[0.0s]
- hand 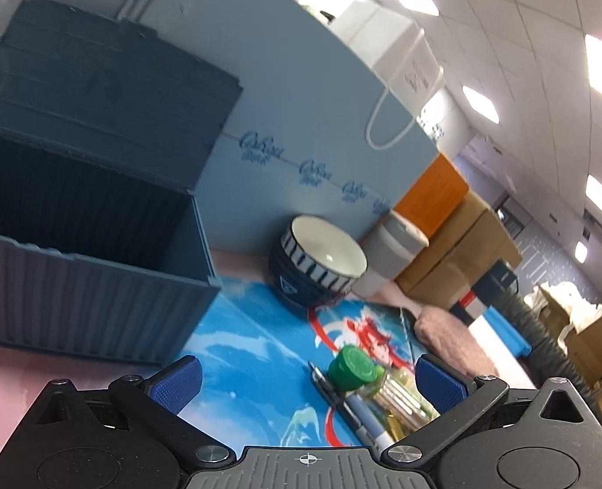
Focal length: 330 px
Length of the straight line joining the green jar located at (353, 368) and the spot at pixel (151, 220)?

Roughly 236 mm.

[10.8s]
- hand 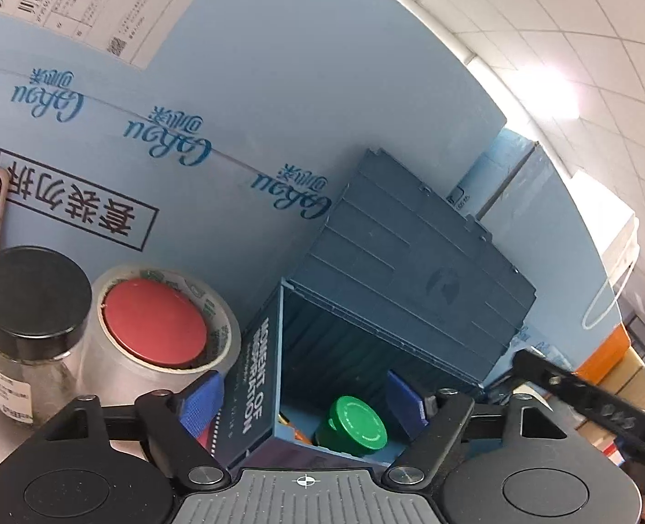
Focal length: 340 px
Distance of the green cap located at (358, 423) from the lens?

Roughly 222 mm.

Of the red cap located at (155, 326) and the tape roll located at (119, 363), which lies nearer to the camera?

The tape roll.

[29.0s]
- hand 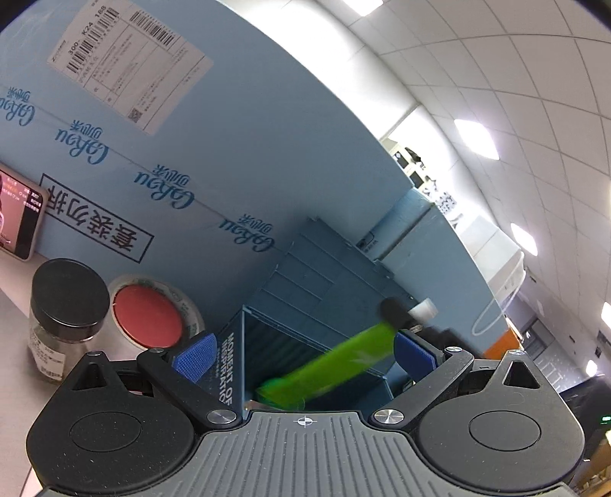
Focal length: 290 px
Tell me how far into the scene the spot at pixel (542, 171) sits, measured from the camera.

Roughly 2216 mm.

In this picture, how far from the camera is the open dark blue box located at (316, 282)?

Roughly 264 mm.

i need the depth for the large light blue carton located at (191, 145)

Roughly 197 mm.

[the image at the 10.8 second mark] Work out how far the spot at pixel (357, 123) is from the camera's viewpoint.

Roughly 201 mm.

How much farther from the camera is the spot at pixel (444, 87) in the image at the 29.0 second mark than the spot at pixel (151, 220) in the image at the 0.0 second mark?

2404 mm.

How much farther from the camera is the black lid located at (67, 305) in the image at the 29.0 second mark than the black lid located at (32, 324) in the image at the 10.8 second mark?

31 mm.

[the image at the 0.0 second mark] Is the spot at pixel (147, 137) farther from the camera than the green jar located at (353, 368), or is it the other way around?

The green jar located at (353, 368).

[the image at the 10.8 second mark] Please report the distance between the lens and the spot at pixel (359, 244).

Roughly 209 mm.

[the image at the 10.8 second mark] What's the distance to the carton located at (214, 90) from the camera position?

Roughly 170 mm.

